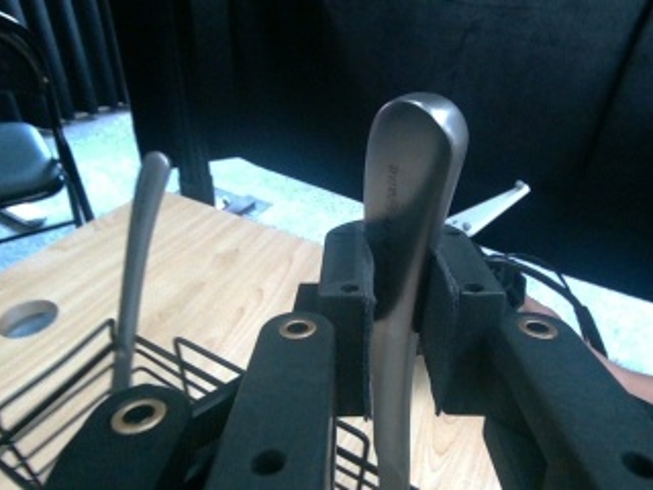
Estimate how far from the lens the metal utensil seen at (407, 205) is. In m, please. 0.09 m.
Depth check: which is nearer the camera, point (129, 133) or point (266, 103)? Point (266, 103).
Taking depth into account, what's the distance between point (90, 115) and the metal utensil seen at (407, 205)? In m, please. 2.59 m.
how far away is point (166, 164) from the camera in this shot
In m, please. 0.24 m.
